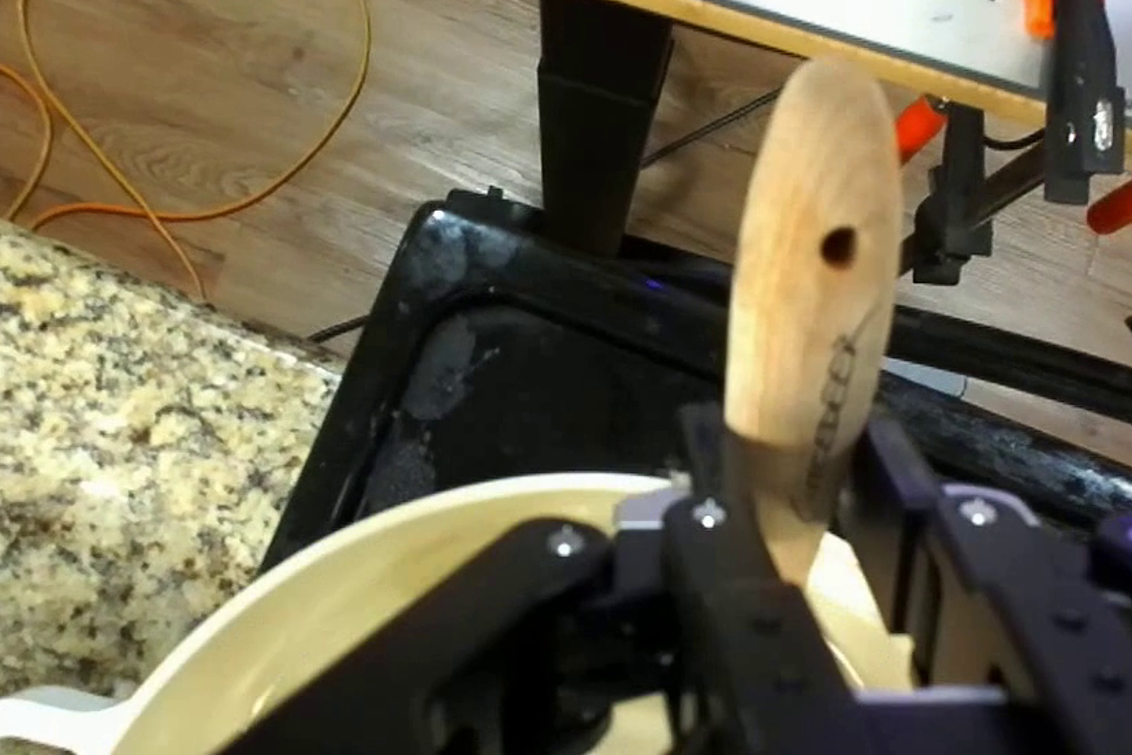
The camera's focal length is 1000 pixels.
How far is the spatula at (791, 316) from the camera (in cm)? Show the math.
Physical span ≈ 2.4 cm
Edge pixels: (728, 309), (890, 329)
Apparent span = √((890 - 728)² + (329 - 309)²) = 163 px
Distance from the camera = focal length · physical span / apparent span = 1000 · 2.4 / 163 = 14.7 cm
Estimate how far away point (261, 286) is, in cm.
126.3
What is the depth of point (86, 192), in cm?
126.0
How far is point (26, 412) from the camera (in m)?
0.392
